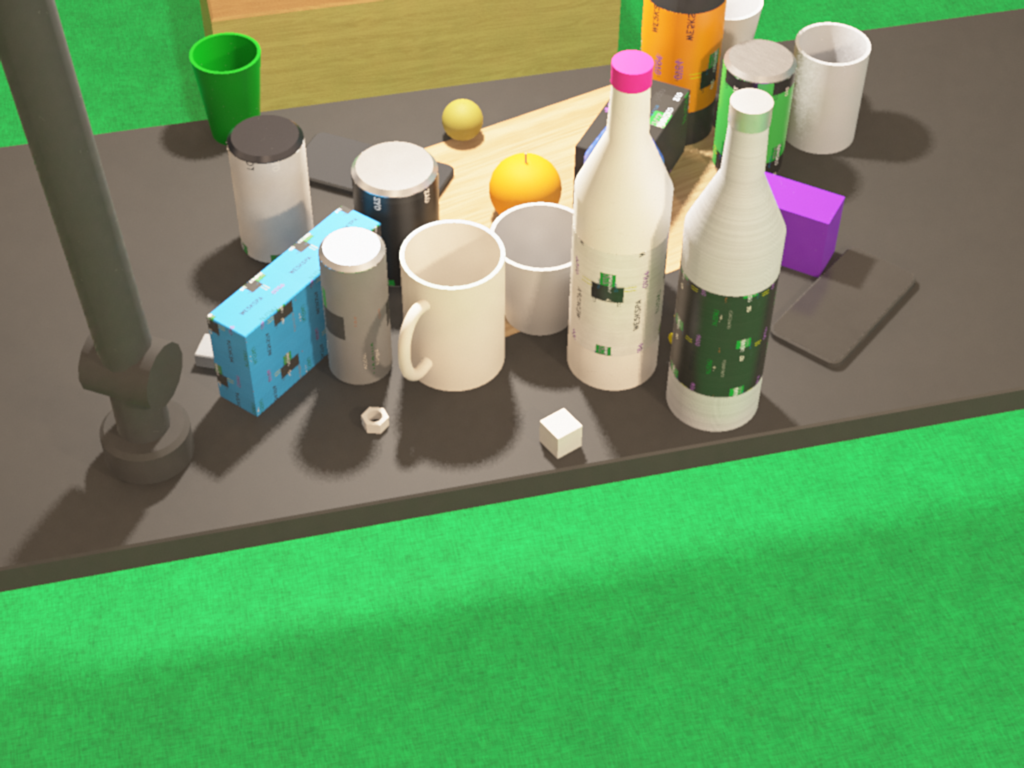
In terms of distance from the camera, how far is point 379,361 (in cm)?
137.2

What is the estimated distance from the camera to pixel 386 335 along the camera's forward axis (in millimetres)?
1363

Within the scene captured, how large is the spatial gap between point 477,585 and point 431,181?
43.20 inches

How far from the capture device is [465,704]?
7.419 feet

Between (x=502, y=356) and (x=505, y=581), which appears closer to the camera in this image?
(x=502, y=356)

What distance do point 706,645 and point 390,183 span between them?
1138 millimetres

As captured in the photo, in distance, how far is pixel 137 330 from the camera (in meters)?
1.21

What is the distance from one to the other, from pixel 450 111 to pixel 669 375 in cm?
39.4

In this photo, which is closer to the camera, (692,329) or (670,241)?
(692,329)

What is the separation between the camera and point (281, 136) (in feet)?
4.67

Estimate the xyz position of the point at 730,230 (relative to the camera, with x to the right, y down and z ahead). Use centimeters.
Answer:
(15.9, -11.2, 121.3)

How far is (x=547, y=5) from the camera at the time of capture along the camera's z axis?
280.6 centimetres

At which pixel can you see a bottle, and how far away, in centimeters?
(728, 280), 123.6 centimeters

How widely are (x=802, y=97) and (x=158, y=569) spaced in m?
1.27

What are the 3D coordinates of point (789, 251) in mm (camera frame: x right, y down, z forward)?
(247, -118, 1480)

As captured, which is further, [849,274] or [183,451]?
[849,274]

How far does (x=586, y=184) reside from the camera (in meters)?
1.26

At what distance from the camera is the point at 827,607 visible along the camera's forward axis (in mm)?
2378
